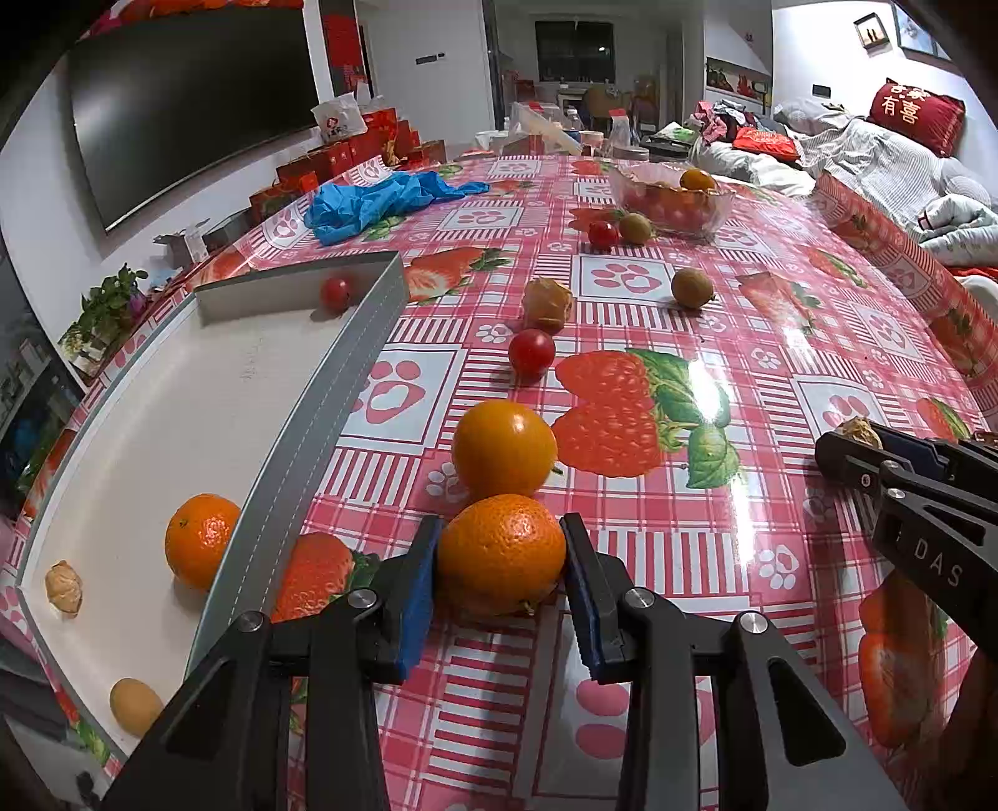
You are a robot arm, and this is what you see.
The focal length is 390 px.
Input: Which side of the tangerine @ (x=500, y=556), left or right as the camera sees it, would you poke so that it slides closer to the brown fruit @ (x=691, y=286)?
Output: left
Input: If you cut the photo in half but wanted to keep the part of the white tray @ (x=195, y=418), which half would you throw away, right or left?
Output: right
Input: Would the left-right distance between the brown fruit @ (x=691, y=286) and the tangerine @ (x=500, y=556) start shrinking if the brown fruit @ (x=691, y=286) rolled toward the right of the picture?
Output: no
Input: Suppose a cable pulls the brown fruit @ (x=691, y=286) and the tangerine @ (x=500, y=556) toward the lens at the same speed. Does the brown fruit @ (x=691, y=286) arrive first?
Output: no
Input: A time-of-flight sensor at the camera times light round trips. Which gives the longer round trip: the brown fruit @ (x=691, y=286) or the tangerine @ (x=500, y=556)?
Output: the brown fruit
